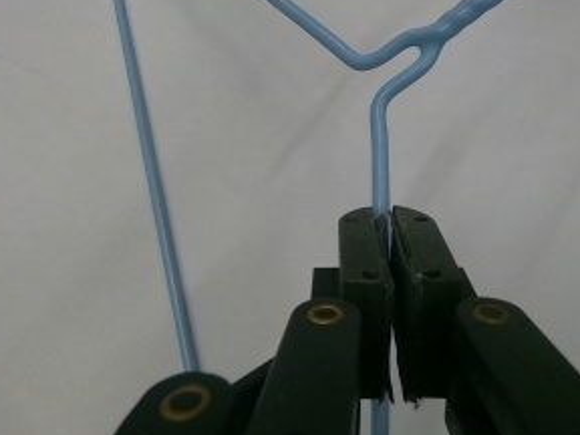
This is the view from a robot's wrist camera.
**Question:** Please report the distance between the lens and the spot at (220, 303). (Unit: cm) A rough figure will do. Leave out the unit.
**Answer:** 16

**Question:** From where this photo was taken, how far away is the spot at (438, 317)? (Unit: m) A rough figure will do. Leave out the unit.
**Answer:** 0.07

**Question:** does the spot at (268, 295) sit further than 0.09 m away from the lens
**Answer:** Yes.

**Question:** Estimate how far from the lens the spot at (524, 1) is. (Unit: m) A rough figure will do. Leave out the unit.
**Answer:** 0.17

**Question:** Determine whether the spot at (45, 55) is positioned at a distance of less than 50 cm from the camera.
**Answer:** Yes.

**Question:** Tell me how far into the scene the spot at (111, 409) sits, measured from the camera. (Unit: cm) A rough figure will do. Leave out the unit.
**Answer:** 15

